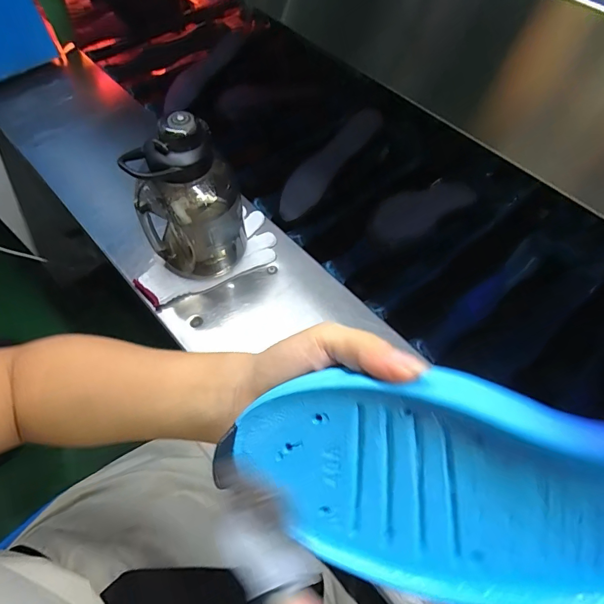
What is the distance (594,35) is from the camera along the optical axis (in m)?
0.50

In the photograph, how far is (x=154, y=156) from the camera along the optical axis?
1.486 ft

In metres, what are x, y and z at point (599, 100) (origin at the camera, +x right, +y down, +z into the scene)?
(0.417, -0.282, 0.566)

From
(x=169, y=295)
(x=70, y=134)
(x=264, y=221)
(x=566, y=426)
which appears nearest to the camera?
(x=566, y=426)

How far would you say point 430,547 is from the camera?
0.19 meters

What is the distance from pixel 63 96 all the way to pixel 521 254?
36.72 inches

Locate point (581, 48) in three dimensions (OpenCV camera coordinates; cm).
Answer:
(35.7, -32.5, 51.6)

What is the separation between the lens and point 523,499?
0.17 meters

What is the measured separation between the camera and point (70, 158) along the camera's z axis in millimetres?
760

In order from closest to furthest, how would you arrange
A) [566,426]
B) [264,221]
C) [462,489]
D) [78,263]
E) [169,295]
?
[566,426]
[462,489]
[169,295]
[264,221]
[78,263]

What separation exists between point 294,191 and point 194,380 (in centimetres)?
55.8

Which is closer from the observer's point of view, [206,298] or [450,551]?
[450,551]

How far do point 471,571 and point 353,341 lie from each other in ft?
0.38

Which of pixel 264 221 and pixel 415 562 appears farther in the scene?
pixel 264 221

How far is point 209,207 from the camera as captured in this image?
0.56 metres

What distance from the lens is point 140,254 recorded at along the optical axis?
636 mm

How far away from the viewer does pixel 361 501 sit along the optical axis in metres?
0.20

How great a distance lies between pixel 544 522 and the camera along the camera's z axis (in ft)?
0.55

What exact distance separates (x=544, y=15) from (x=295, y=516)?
62.7cm

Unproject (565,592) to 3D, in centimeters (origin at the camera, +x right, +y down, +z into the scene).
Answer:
(10.6, 11.7, 16.2)

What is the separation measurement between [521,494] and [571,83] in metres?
0.61

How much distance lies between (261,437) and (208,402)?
0.136 feet
